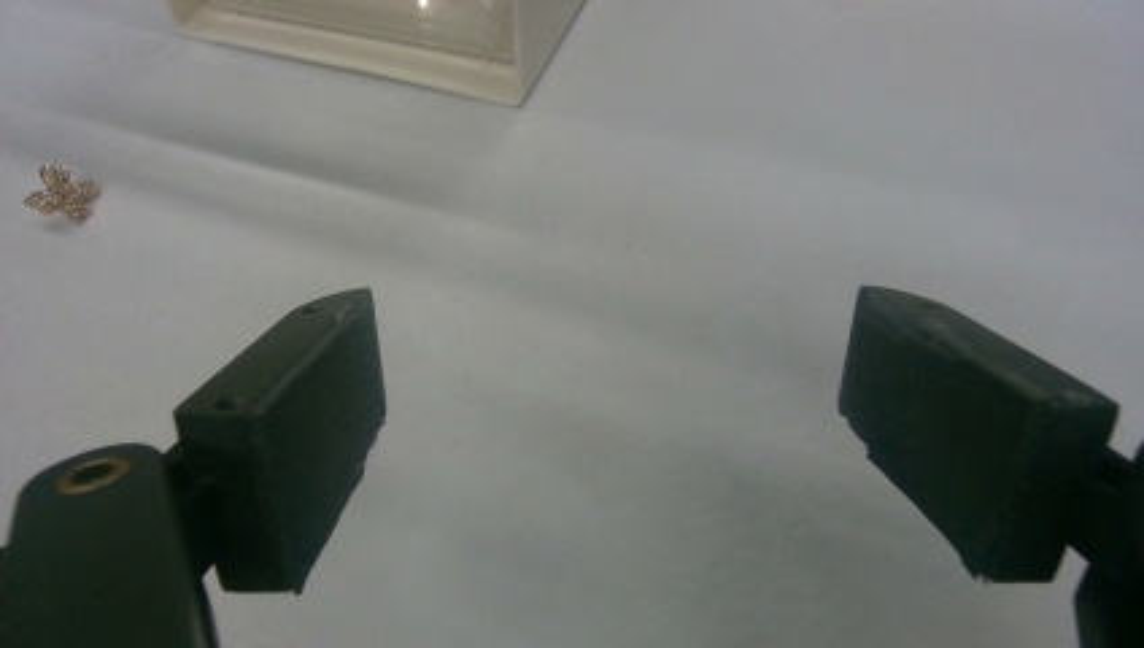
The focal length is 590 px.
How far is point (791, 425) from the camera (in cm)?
13.2
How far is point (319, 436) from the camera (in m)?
0.075
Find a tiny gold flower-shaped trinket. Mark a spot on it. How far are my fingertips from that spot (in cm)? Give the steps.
Where the fingertips would meet: pixel (617, 357), depth ≈ 11.2 cm
Tiny gold flower-shaped trinket: pixel (63, 193), depth ≈ 16.9 cm
Ahead = object depth − fingertip depth = 16.9 − 11.2 = 5.7 cm
Right of the fingertips ≈ -15.6 cm
Down from the fingertips ≈ -4.4 cm
Total distance = √(ahead² + right² + down²) = √(5.7² + (-15.6)² + (-4.4)²) = 17.2 cm
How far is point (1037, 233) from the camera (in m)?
0.154
